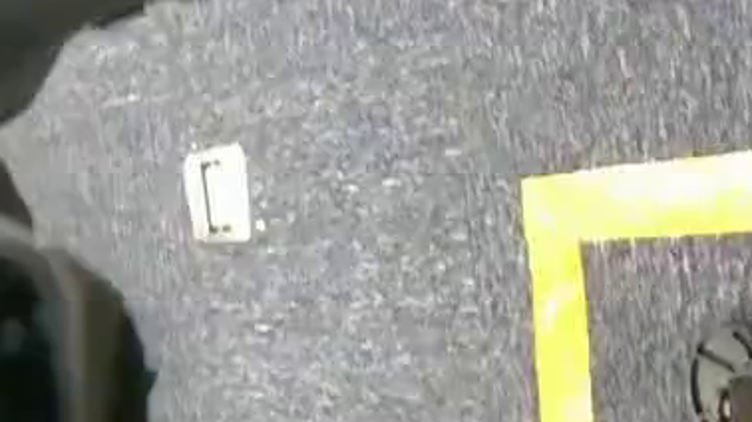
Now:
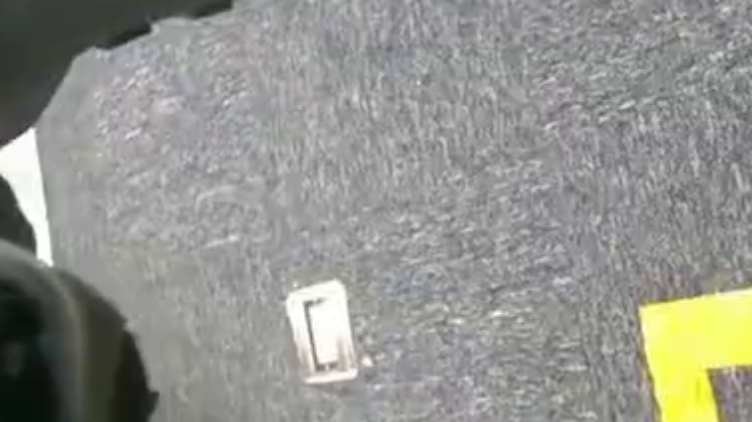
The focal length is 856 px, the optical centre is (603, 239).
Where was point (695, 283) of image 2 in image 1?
[574, 160]
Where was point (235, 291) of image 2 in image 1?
[132, 151]
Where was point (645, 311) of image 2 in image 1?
[526, 184]
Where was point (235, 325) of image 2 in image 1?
[130, 185]
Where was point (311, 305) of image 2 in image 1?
[208, 167]
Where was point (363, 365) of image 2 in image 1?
[256, 228]
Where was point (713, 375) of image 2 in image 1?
[584, 247]
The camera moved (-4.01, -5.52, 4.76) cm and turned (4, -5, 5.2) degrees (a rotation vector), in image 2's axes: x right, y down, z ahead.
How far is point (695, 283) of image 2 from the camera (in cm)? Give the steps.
Match in image 1: (574, 160)
Lens distortion: small
With the camera's turn undone = (574, 160) rotated by (-4, 5, -5.2) degrees = (644, 219)
Disparity in y = 219 - 283 = -64 px
Pixels from centre = 219 - 239 = -20 px
Depth = (focal length · move down - pixels from centre · move ahead) / disparity = (856 · (-5.52) - (-20) · 4.76) / (-64) = (-4725.12 - (-95.2)) / (-64) = -4629.92 / (-64) = 72.3 cm
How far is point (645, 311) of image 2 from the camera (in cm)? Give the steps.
Match in image 1: (526, 184)
Lens distortion: small
With the camera's turn undone = (526, 184) rotated by (-4, 5, -5.2) degrees = (599, 248)
Disparity in y = 248 - 311 = -63 px
Pixels from centre = 248 - 239 = 9 px
Depth = (focal length · move down - pixels from centre · move ahead) / disparity = (856 · (-5.52) - 9 · 4.76) / (-63) = (-4725.12 - 42.84) / (-63) = -4767.96 / (-63) = 75.7 cm
